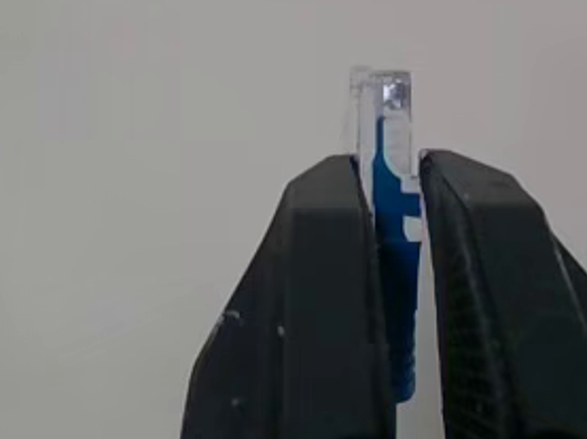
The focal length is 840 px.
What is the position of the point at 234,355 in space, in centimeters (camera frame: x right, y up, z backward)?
(-0.5, -1.1, -7.0)

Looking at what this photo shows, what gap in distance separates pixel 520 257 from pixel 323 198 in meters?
0.019

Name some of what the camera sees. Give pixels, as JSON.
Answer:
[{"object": "clear plug", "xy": [380, 115]}]

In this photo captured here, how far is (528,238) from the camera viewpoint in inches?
2.96

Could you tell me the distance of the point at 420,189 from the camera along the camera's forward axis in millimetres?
88

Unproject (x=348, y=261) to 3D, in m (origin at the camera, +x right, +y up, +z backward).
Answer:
(0.005, -0.003, -0.073)

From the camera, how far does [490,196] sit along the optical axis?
0.259 feet

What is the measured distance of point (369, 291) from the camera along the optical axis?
70 mm

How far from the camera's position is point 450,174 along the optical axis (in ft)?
0.274

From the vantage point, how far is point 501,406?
6.5 centimetres

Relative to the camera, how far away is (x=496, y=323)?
0.222 feet

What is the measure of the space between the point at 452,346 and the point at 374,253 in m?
0.012

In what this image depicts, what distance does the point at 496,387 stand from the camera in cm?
6.5
